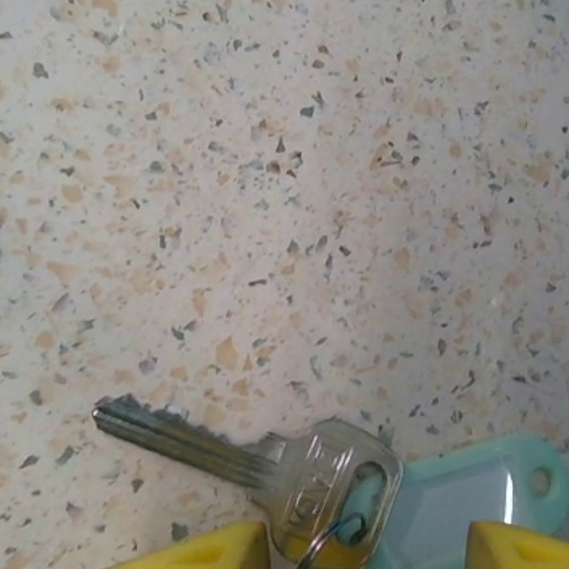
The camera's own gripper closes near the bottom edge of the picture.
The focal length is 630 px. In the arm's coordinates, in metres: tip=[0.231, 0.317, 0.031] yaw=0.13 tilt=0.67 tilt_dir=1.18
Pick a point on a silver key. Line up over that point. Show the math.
Silver key: at (253, 456)
Going straight down, the gripper lands at: (330, 529)
Error right in the image ~ -0.013 m
Error up in the image ~ 0.013 m
Image right, in the arm's axes = (cos(yaw), sin(yaw)) = (cos(0.13), sin(0.13)) = (0.992, 0.130)
Image up, in the arm's axes = (-sin(yaw), cos(yaw)) = (-0.130, 0.992)
Move = error right * image right + error up * image up = -0.013 * (0.992, 0.130) + 0.013 * (-0.130, 0.992) = (-0.015, 0.011) m
Goal = tip + move = (0.231, 0.317) + (-0.015, 0.011) = (0.216, 0.328) m
Distance to move = sqrt((-0.015)**2 + 0.011**2) = 0.019 m
Lined up before moving (within 0.02 m)? 0.019 < 0.02, so yes
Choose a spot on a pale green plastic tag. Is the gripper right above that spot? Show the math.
Pale green plastic tag: at (479, 503)
Going straight down, the gripper lands at: (330, 529)
Error right in the image ~ 0.031 m
Error up in the image ~ 0.002 m
Image right, in the arm's axes = (cos(yaw), sin(yaw)) = (cos(0.13), sin(0.13)) = (0.992, 0.130)
Image up, in the arm's axes = (-sin(yaw), cos(yaw)) = (-0.130, 0.992)
Move = error right * image right + error up * image up = 0.031 * (0.992, 0.130) + 0.002 * (-0.130, 0.992) = (0.030, 0.006) m
Goal = tip + move = (0.231, 0.317) + (0.030, 0.006) = (0.261, 0.323) m
Distance to move = sqrt(0.030**2 + 0.006**2) = 0.031 m
Lined up (within 0.02 m)? 0.031 >= 0.02, so no
